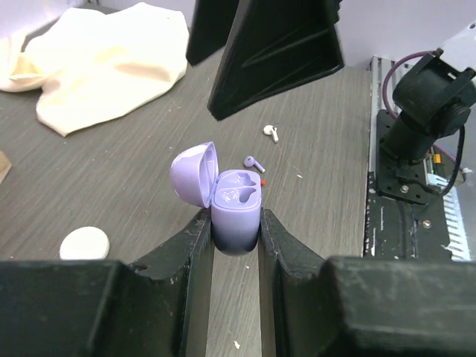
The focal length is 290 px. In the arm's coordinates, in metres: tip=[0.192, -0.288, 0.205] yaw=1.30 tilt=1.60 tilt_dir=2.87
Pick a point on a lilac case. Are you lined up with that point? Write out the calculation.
Lilac case: pixel (232, 193)
Where the gripper would land if lowered vertically: (233, 212)
Offset right in the picture ~ -0.002 m
Offset up in the picture ~ -0.011 m (measured parallel to the ground, though from here the point appears above the landing spot)
Picture right, in the arm's axes = (cos(yaw), sin(yaw)) = (cos(1.30), sin(1.30)) = (0.267, 0.964)
Picture up, in the arm's axes = (-sin(yaw), cos(yaw)) = (-0.964, 0.267)
Move = offset right * picture right + offset up * picture up = -0.002 * (0.267, 0.964) + (-0.011) * (-0.964, 0.267) = (0.010, -0.005) m
New position = tip + move = (0.192, -0.288) + (0.010, -0.005) = (0.202, -0.293) m
Distance to move = sqrt(0.010**2 + (-0.005)**2) = 0.011 m
Lined up (within 0.02 m)? 0.011 < 0.02, so yes
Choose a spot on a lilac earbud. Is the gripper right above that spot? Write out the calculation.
Lilac earbud: pixel (250, 161)
Where the gripper would land if lowered vertically: (233, 212)
Offset right in the picture ~ 0.027 m
Offset up in the picture ~ 0.207 m
Picture right, in the arm's axes = (cos(yaw), sin(yaw)) = (cos(1.30), sin(1.30)) = (0.267, 0.964)
Picture up, in the arm's axes = (-sin(yaw), cos(yaw)) = (-0.964, 0.267)
Move = offset right * picture right + offset up * picture up = 0.027 * (0.267, 0.964) + 0.207 * (-0.964, 0.267) = (-0.192, 0.081) m
New position = tip + move = (0.192, -0.288) + (-0.192, 0.081) = (0.000, -0.207) m
Distance to move = sqrt((-0.192)**2 + 0.081**2) = 0.208 m
Lined up (within 0.02 m)? 0.208 >= 0.02, so no
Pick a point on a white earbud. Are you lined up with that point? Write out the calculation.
White earbud: pixel (270, 130)
Where the gripper would land if lowered vertically: (233, 212)
Offset right in the picture ~ 0.060 m
Offset up in the picture ~ 0.277 m
Picture right, in the arm's axes = (cos(yaw), sin(yaw)) = (cos(1.30), sin(1.30)) = (0.267, 0.964)
Picture up, in the arm's axes = (-sin(yaw), cos(yaw)) = (-0.964, 0.267)
Move = offset right * picture right + offset up * picture up = 0.060 * (0.267, 0.964) + 0.277 * (-0.964, 0.267) = (-0.251, 0.132) m
New position = tip + move = (0.192, -0.288) + (-0.251, 0.132) = (-0.059, -0.156) m
Distance to move = sqrt((-0.251)**2 + 0.132**2) = 0.284 m
Lined up (within 0.02 m)? 0.284 >= 0.02, so no
